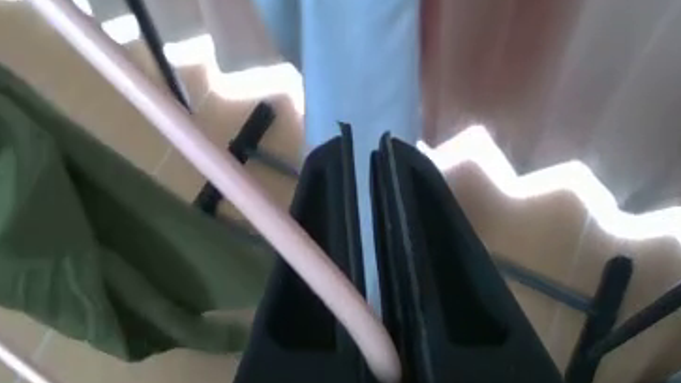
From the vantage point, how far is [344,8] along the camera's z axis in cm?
27.0

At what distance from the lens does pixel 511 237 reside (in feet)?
3.544

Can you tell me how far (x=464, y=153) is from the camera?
1.136m

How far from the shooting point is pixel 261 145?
1.190 meters

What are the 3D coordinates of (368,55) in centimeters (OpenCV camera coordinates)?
(1.3, -6.6, 29.7)

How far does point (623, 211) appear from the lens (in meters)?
1.081

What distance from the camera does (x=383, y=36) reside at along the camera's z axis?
291 mm

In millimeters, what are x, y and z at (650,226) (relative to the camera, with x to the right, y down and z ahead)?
(532, 59, 1071)

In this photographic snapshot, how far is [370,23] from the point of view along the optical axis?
0.921 feet

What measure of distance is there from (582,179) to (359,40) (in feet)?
3.003

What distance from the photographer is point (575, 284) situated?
1048 millimetres

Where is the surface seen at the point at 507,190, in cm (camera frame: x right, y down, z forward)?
(29.7, -0.2, 110.8)

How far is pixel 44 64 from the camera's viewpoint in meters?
1.240

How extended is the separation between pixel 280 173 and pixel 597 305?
594 mm
